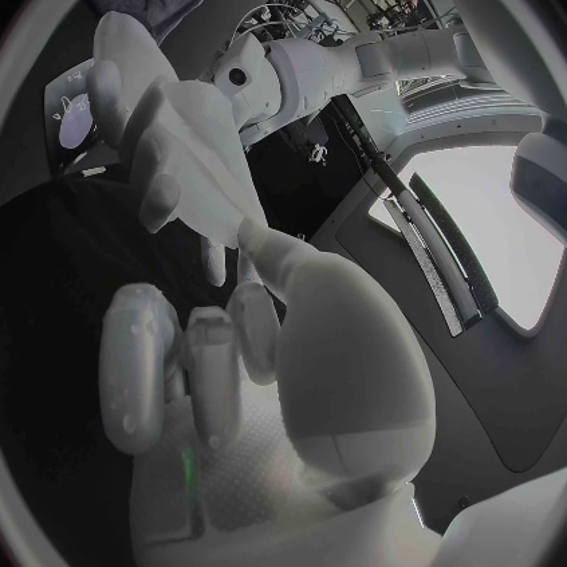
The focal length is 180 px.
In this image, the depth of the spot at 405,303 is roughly 1201 millimeters.
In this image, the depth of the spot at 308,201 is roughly 2566 millimeters.
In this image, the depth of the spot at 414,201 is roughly 418 millimeters.
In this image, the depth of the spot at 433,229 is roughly 369 millimeters.
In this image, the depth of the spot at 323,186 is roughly 2519 millimeters.
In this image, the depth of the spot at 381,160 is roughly 507 millimeters.
